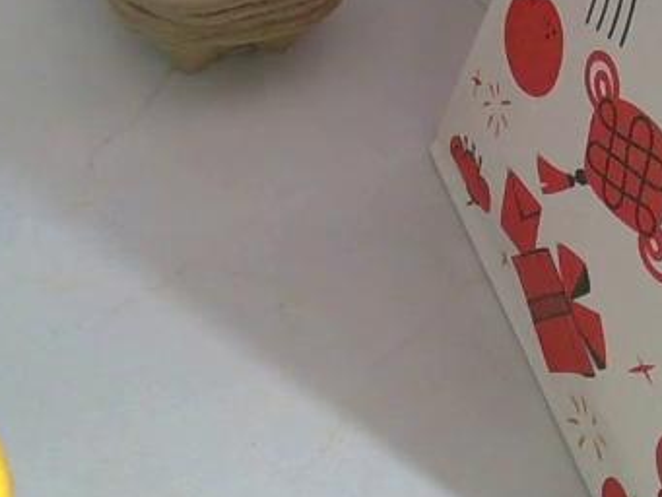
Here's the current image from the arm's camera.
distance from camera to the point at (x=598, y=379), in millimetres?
257 millimetres
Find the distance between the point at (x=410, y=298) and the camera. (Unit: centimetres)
32 centimetres
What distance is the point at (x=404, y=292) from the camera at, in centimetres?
32 centimetres
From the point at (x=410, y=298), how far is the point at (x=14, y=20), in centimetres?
23 centimetres
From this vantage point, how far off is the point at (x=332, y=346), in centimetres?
30 centimetres
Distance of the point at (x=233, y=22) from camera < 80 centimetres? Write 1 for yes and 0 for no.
1
